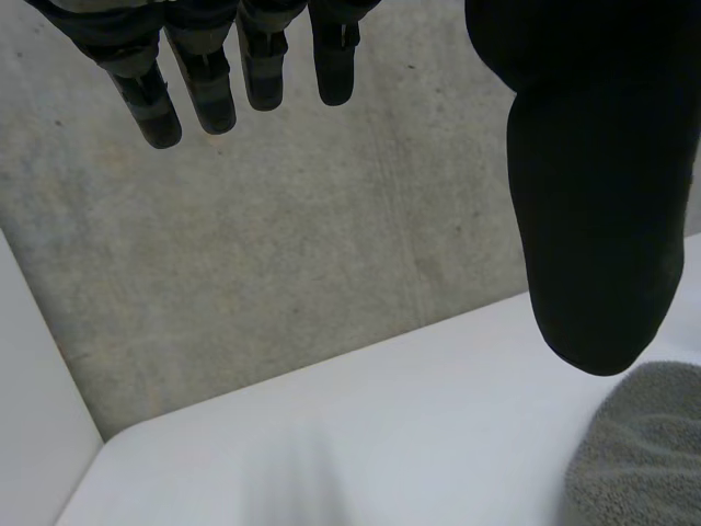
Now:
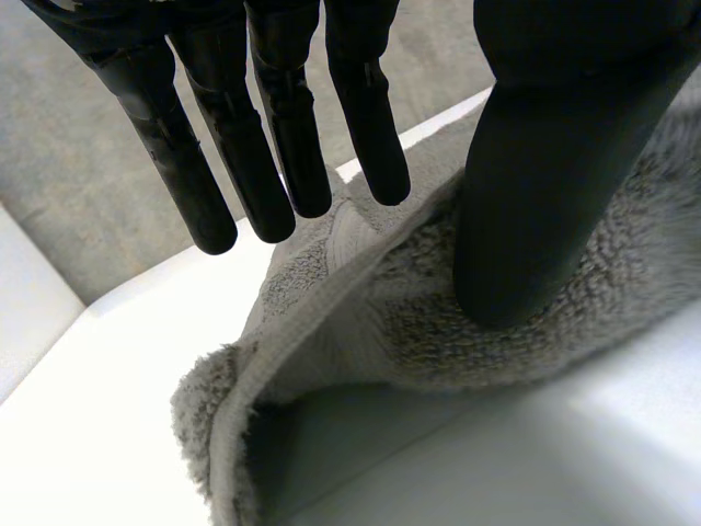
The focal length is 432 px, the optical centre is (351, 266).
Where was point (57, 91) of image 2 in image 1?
[129, 266]
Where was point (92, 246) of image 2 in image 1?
[122, 388]
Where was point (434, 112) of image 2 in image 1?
[437, 320]
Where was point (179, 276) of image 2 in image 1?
[193, 448]
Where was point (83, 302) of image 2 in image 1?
[102, 438]
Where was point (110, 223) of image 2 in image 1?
[142, 371]
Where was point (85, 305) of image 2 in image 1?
[104, 440]
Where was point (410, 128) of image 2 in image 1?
[412, 330]
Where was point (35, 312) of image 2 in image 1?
[63, 458]
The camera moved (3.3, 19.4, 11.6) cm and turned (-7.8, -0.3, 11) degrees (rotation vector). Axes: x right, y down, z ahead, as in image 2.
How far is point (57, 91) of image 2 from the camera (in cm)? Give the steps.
In image 1: (129, 266)
Lens distortion: small
Corrected for the turn = (129, 266) rotated by (7.8, 0.3, -11) degrees = (130, 250)
Disparity in y = 250 − 91 = 159 px
Pixels from centre = 250 − 266 = -16 px
Depth = (focal length × move down − pixels from centre × move ahead) ÷ disparity = (432 × 19.4 − (-16) × 11.6) ÷ 159 = (8380.8 − (-185.6)) ÷ 159 = 8566.4 ÷ 159 = 53.9 cm
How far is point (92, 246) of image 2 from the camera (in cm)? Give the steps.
In image 1: (122, 388)
Lens distortion: small
Corrected for the turn = (122, 388) rotated by (7.8, 0.3, -11) degrees = (154, 366)
Disparity in y = 366 − 246 = 120 px
Pixels from centre = 366 − 266 = 100 px
Depth = (focal length × move down − pixels from centre × move ahead) ÷ disparity = (432 × 19.4 − 100 × 11.6) ÷ 120 = (8380.8 − 1160) ÷ 120 = 7220.8 ÷ 120 = 60.2 cm
